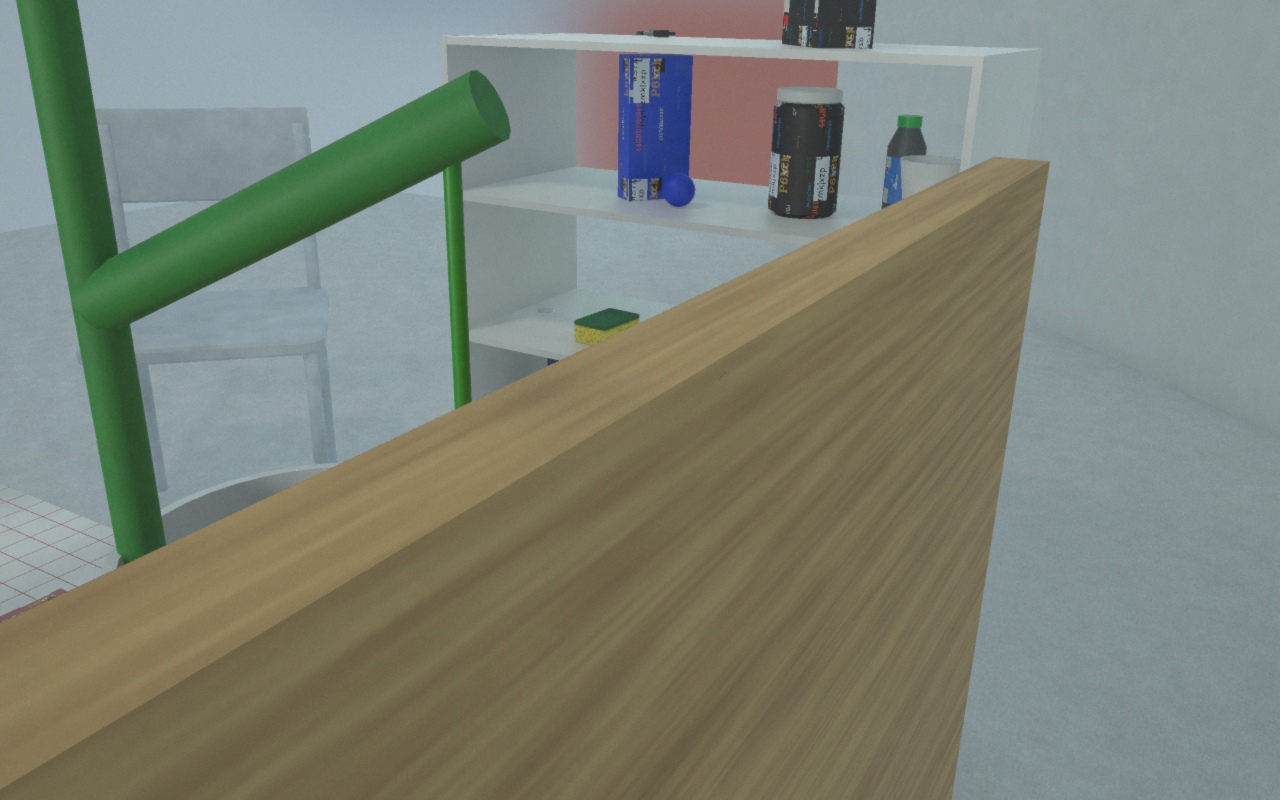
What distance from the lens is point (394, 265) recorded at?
4.47m

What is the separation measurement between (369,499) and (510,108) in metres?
1.47

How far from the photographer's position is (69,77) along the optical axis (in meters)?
0.20

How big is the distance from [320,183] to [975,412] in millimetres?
234

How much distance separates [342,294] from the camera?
4.02 metres

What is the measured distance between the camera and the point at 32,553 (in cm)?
73.2

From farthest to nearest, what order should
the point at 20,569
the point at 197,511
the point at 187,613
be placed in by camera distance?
the point at 20,569 → the point at 197,511 → the point at 187,613

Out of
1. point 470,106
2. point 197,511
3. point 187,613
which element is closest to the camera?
point 187,613

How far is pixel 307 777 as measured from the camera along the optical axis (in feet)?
0.32

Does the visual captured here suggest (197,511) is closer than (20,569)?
Yes

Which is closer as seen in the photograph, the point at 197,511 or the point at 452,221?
the point at 452,221

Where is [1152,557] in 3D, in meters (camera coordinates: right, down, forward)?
(1.075, 0.330, 2.179)

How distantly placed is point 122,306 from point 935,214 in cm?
19.7

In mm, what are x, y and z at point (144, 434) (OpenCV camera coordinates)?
(-112, 8, 234)

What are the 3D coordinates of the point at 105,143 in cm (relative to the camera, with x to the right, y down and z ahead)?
(-108.5, -52.1, 211.0)

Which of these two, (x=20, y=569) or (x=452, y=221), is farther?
(x=20, y=569)

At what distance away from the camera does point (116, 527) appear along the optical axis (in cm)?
23.8

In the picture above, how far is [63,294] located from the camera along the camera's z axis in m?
3.95

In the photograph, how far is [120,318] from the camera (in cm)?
21.8

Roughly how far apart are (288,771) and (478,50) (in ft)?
4.70

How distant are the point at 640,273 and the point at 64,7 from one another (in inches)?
166.98

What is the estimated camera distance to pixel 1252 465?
2635 mm

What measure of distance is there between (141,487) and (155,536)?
1.3 centimetres
